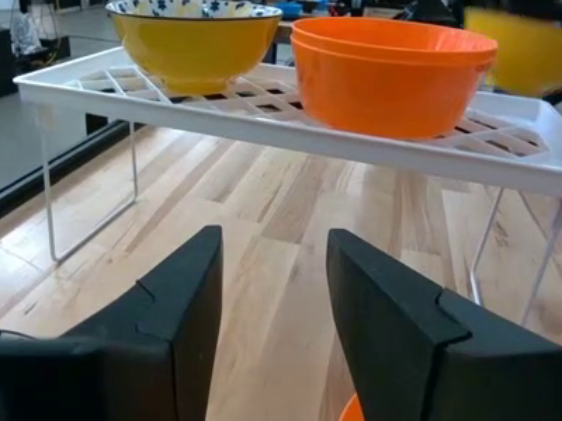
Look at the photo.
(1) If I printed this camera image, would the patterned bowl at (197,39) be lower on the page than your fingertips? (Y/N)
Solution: N
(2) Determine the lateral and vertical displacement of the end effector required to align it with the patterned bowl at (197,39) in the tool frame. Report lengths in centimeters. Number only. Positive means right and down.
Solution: (-3.8, -3.7)
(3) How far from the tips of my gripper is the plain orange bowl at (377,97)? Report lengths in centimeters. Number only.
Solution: 15.8
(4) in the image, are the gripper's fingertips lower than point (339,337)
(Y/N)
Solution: N
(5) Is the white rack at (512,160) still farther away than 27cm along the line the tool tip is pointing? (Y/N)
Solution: N
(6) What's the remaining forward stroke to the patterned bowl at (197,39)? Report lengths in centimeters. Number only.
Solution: 19.1
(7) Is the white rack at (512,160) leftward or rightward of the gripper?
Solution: right
